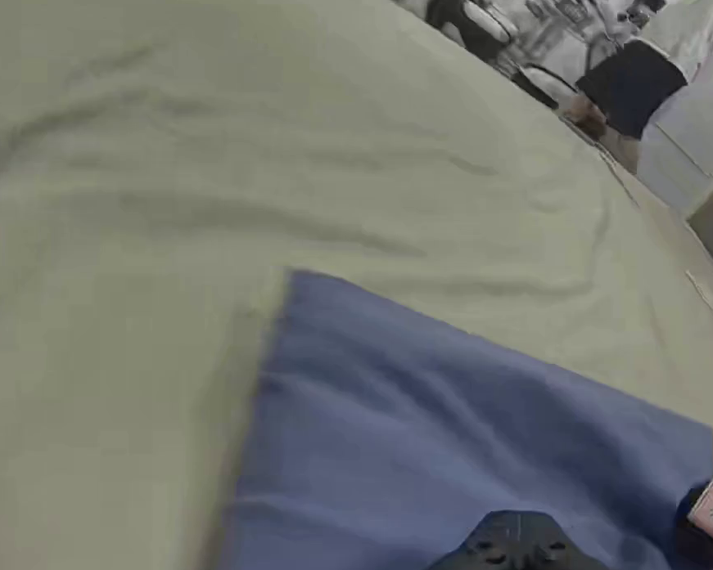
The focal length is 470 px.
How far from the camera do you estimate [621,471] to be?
16.1cm

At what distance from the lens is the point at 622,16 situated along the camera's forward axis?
2.221 m

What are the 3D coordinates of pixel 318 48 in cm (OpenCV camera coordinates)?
(-5.6, -25.2, 47.3)

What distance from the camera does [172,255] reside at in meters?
0.209

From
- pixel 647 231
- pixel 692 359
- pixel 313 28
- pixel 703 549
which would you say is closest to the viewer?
pixel 703 549

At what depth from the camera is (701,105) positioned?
2.365 m

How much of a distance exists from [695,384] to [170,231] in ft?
1.628

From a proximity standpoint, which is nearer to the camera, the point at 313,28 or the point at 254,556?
the point at 254,556

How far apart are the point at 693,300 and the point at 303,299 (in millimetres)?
678

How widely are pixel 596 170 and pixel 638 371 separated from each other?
0.580m

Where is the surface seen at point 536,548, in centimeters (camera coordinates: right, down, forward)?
(3.3, 5.4, 7.9)

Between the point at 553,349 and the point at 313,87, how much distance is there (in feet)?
0.990

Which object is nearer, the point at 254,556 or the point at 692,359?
the point at 254,556

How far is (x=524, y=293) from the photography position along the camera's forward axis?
335mm

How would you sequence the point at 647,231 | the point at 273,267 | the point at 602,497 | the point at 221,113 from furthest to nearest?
the point at 647,231 > the point at 221,113 > the point at 273,267 > the point at 602,497

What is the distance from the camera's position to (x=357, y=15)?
65.6 cm

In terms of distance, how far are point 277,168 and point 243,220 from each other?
0.197 ft

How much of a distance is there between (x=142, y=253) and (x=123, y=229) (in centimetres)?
1.6

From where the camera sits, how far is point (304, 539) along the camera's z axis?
135 mm

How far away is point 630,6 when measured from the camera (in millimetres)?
2173

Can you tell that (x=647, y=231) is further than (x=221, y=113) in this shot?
Yes

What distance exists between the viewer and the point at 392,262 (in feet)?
0.925

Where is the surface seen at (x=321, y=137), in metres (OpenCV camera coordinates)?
(-0.030, -0.108, 0.342)
